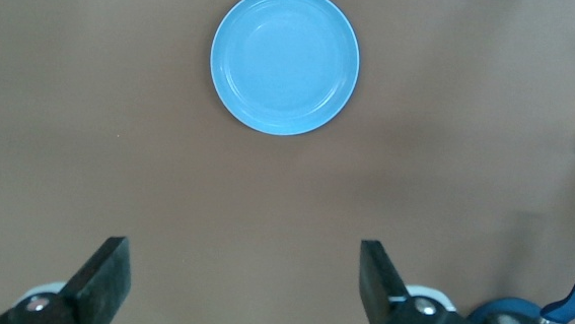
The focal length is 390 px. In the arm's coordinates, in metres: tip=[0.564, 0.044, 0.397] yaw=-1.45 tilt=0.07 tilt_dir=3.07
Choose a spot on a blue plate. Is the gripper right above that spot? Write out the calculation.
Blue plate: pixel (284, 51)
Spot straight below the gripper: (267, 98)
Gap right in the image ≈ 0.024 m
Gap up in the image ≈ 0.066 m
Image right, in the arm's axes = (cos(yaw), sin(yaw)) = (cos(-1.45), sin(-1.45)) = (0.121, -0.993)
Image up, in the arm's axes = (-sin(yaw), cos(yaw)) = (0.993, 0.121)
Move = gap right × image right + gap up × image up = 0.024 × (0.121, -0.993) + 0.066 × (0.993, 0.121) = (0.068, -0.016) m
Goal = tip + move = (0.564, 0.044) + (0.068, -0.016) = (0.632, 0.028) m
Length of the move = √(0.068² + (-0.016)²) = 0.070 m
Lined up (within 0.02 m)? 0.070 ≥ 0.02, so no
